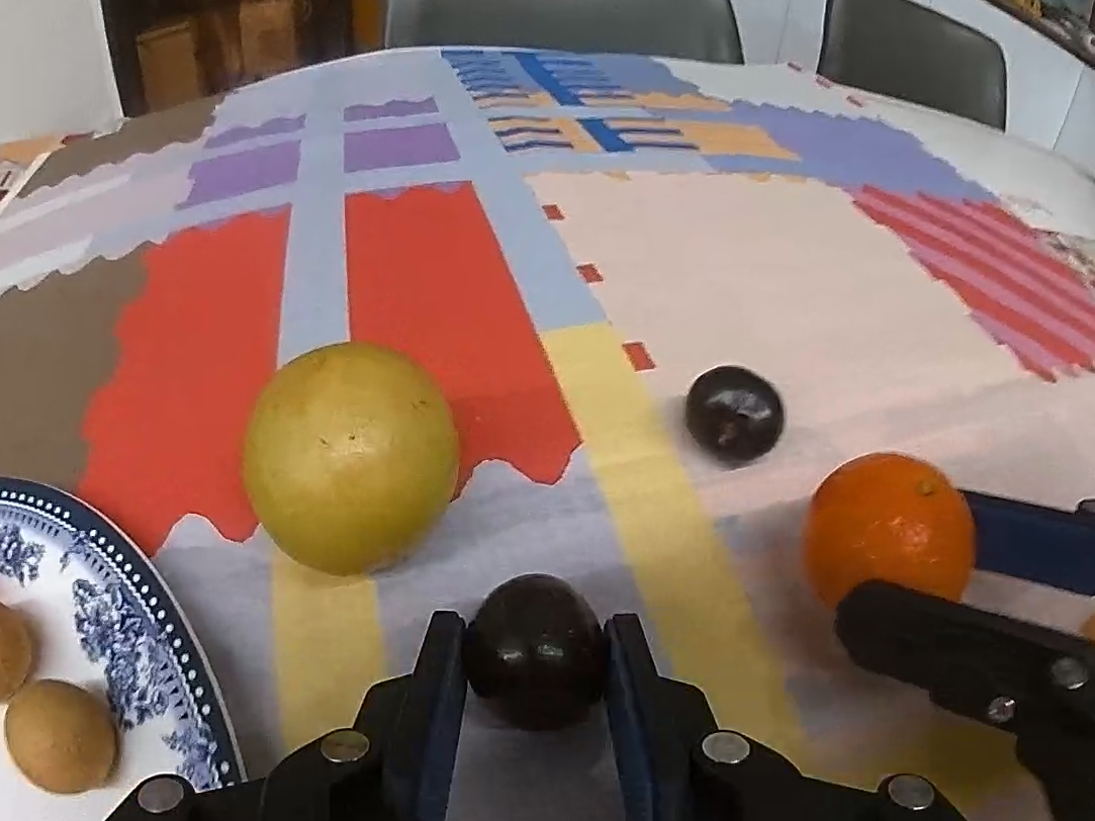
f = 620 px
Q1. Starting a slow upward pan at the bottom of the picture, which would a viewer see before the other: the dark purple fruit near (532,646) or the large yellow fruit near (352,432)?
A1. the dark purple fruit

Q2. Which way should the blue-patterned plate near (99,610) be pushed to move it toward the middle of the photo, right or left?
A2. right

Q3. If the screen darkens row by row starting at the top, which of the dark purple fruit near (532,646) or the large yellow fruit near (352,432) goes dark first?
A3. the large yellow fruit

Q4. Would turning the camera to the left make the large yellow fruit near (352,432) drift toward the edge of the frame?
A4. no

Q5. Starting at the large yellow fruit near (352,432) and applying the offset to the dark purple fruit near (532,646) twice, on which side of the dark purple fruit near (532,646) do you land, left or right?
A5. right

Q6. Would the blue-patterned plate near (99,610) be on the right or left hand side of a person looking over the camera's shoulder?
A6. left

